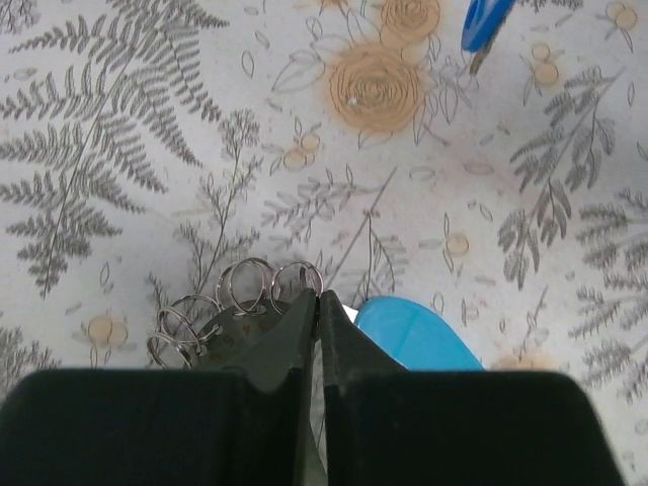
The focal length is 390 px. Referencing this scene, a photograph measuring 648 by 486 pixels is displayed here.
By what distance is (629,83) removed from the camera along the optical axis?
17.4cm

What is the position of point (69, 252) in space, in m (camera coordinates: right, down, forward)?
(-0.106, 0.002, 0.161)

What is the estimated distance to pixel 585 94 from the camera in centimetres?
17.3

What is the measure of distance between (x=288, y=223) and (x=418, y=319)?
2.59 inches

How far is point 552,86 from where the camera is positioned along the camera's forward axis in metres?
0.173

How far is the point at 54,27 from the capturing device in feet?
0.573

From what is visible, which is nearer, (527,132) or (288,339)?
(288,339)

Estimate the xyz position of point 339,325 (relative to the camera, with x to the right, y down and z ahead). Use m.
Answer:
(0.004, 0.021, 0.106)

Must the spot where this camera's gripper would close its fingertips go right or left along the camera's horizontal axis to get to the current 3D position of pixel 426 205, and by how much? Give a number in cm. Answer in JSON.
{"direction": "right", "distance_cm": 4.6}

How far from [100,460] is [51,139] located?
18.2cm

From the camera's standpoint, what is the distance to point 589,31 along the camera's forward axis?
6.97 inches

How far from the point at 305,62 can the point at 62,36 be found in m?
0.109

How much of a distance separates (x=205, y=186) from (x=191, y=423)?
0.476 feet

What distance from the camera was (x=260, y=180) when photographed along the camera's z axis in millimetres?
166

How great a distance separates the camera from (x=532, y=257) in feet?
0.533

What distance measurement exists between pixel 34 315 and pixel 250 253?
0.296 feet

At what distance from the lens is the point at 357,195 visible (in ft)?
0.543

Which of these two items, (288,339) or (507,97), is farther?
(507,97)

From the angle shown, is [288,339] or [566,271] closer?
[288,339]

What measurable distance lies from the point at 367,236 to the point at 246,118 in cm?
7.3

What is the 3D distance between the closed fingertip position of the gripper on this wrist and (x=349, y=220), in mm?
36

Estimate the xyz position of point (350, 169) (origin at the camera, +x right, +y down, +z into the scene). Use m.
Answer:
(0.010, -0.033, 0.167)

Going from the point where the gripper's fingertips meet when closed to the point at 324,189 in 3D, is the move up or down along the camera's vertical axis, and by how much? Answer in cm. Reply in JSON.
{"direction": "up", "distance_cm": 4.3}

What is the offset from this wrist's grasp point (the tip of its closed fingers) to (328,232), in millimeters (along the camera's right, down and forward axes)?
(5, -25, 14)

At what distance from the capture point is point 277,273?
0.527 ft
